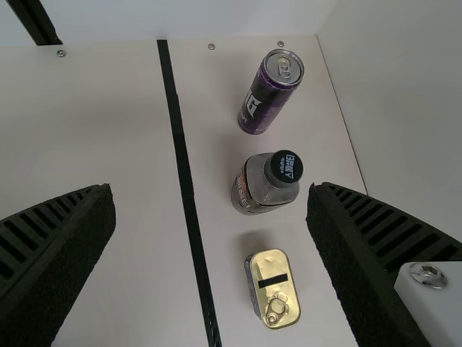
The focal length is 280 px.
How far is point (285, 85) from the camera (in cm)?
35.5
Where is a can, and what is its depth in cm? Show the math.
Pixel: (268, 96)
Opposite edges: (252, 83), (287, 101)
Span in pixels = sqrt((287 - 252)^2 + (101 - 83)^2) = 39 px
Real span: about 5.3 cm
Depth = focal length * real span / span in pixels = 280 * 5.3 / 39 = 38.1 cm
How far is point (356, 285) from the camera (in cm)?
7.1
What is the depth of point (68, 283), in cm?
7.8
